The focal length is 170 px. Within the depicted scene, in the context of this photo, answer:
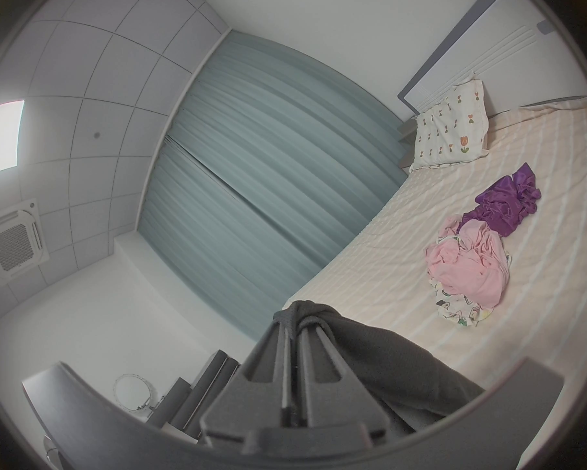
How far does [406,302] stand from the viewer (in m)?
0.476

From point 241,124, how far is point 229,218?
103.0 centimetres

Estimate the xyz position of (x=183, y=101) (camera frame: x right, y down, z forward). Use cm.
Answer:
(-138.0, -168.0, 149.5)

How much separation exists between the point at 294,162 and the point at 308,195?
13.40 inches

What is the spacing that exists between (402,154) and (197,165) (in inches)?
87.28

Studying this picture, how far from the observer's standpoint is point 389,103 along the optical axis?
3.624ft

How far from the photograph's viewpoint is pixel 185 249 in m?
2.098

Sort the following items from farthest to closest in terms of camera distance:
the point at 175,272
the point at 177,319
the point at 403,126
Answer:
the point at 175,272 > the point at 177,319 > the point at 403,126

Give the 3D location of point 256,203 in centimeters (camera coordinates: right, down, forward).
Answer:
(-38.9, -32.9, 170.9)

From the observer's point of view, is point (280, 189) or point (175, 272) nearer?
point (280, 189)

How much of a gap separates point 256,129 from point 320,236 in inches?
49.43

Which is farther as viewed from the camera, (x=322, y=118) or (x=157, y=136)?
(x=157, y=136)

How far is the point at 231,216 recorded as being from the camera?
5.925ft

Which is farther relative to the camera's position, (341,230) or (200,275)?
(200,275)

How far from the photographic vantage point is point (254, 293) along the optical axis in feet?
6.793

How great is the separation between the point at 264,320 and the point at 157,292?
1.604m

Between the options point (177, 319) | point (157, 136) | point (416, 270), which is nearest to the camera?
point (416, 270)

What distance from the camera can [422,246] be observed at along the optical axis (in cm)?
57.2

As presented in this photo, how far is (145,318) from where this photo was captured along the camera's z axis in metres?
1.706

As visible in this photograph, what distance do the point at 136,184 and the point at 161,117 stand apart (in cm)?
100.4

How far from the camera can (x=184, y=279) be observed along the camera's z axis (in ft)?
7.478

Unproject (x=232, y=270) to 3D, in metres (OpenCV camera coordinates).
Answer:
(-0.770, 0.452, 2.029)

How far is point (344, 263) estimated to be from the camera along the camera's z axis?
3.772ft
